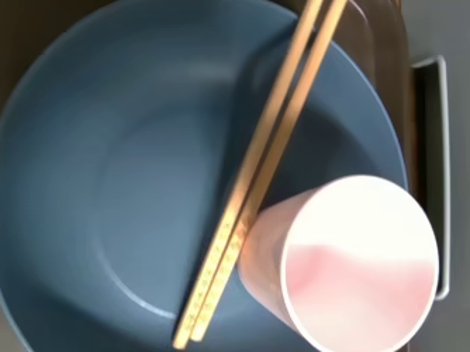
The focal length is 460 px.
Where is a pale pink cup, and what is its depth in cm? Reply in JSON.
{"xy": [338, 258], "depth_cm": 24.1}
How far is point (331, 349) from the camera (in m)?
0.184
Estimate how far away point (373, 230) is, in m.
0.217
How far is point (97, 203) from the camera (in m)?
0.227
